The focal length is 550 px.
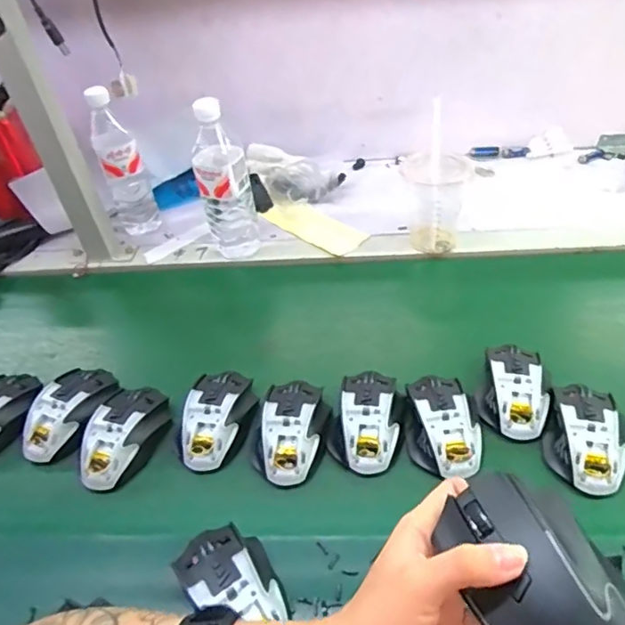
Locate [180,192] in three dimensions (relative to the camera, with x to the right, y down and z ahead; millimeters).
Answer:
(-235, -215, 973)

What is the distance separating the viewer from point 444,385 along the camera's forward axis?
58.0 centimetres

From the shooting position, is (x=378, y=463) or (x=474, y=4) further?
(x=474, y=4)

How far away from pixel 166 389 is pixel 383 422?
294 mm

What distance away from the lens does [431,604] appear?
0.868 ft

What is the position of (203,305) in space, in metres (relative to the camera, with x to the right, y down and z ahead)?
(-0.148, -0.010, 0.747)

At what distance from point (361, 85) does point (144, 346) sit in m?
0.561

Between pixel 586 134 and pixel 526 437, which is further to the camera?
pixel 586 134

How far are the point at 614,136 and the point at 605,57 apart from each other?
143mm

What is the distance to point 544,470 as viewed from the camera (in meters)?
0.527

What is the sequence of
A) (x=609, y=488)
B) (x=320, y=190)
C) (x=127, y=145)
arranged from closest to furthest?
(x=609, y=488) → (x=127, y=145) → (x=320, y=190)

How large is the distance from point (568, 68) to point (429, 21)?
246mm

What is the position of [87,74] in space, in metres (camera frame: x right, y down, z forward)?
(-0.303, -0.322, 0.733)

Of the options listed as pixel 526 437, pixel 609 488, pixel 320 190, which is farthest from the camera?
pixel 320 190

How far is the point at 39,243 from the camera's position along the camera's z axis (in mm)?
899

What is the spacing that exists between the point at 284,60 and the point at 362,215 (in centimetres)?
29.8

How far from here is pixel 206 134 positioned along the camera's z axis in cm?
72.5

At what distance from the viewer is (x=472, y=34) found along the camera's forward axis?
846 millimetres

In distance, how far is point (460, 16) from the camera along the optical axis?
828mm

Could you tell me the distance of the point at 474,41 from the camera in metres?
0.853

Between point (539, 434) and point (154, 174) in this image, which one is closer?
point (539, 434)

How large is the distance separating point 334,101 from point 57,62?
44.9cm

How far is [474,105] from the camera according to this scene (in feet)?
3.040
